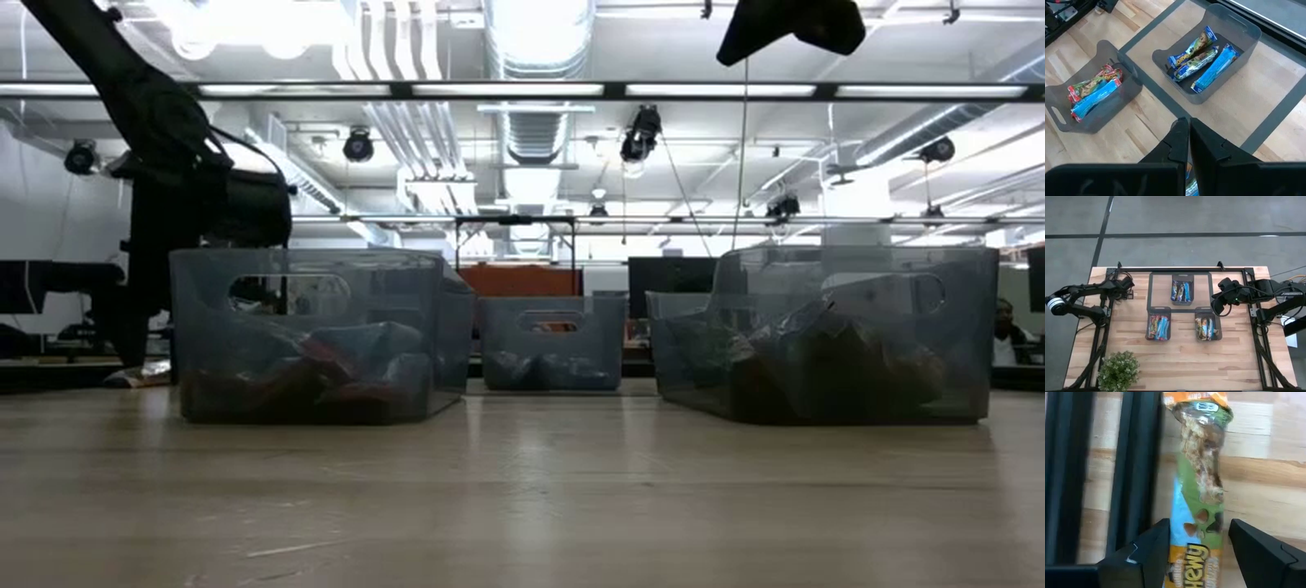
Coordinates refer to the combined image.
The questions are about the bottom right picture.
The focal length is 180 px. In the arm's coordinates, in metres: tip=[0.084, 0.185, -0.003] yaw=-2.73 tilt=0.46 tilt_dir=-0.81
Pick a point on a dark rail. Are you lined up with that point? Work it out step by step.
Dark rail: at (1135, 465)
Going straight down, the gripper lands at: (1201, 526)
Offset right in the picture: about -0.038 m
Offset up in the picture: about 0.036 m
Picture right, in the arm's axes = (cos(yaw), sin(yaw)) = (cos(-2.73), sin(-2.73)) = (-0.916, -0.400)
Picture up, in the arm's axes = (-sin(yaw), cos(yaw)) = (0.400, -0.916)
Move = offset right * picture right + offset up * picture up = -0.038 * (-0.916, -0.400) + 0.036 * (0.400, -0.916) = (0.049, -0.018) m
New position = tip + move = (0.084, 0.185) + (0.049, -0.018) = (0.133, 0.167) m
Distance to move = sqrt(0.049^2 + (-0.018)^2) = 0.052 m
Lined up (within 0.02 m)? 0.052 >= 0.02, so no
